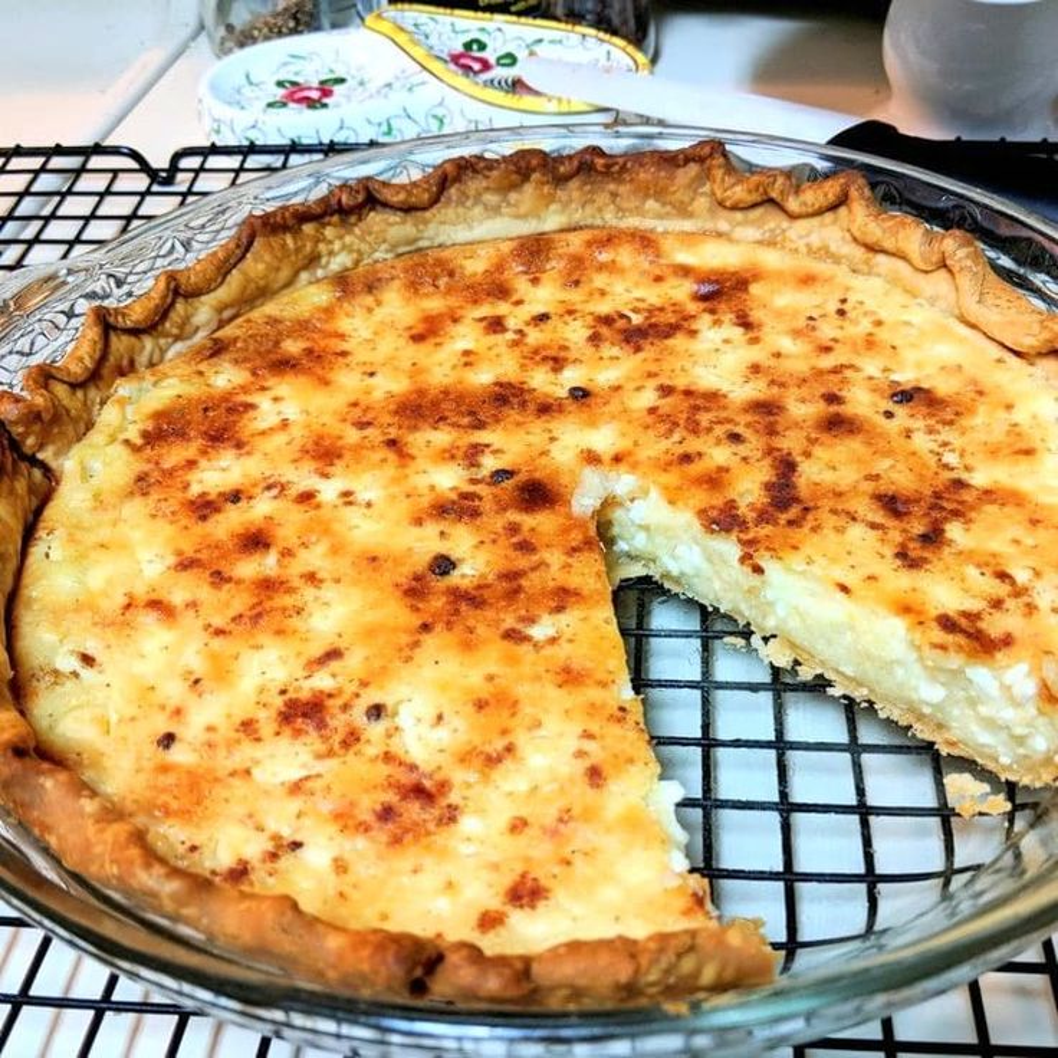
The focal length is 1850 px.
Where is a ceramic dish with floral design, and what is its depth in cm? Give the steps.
Location: (397, 78)
Edge pixels: (199, 99), (638, 52)
Size in the image = √((638 - 199)² + (99 - 52)²) = 442 px
Actual size ≈ 21.0 cm
Distance from the camera = focal length · actual size / size in the image = 1850 · 21.0 / 442 = 87.9 cm
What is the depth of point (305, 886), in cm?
54.0
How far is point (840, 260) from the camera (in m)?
0.70
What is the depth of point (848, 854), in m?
0.57
